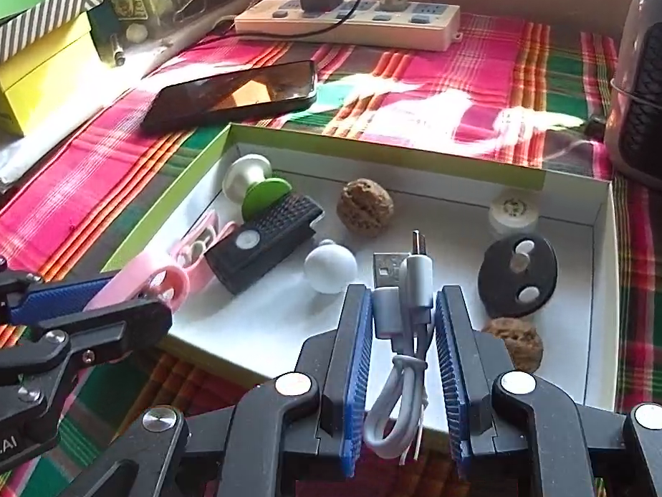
In the image, is the walnut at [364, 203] down or up with respect to the green-rimmed white box at [248, 335]?
up

Toward which side of the frame must the walnut be moved to get to the green-rimmed white box at [248, 335]? Say left or right.
left

The gripper's maximum opening is 0.054 m. Is the walnut too wide to go between the fingers?
nope

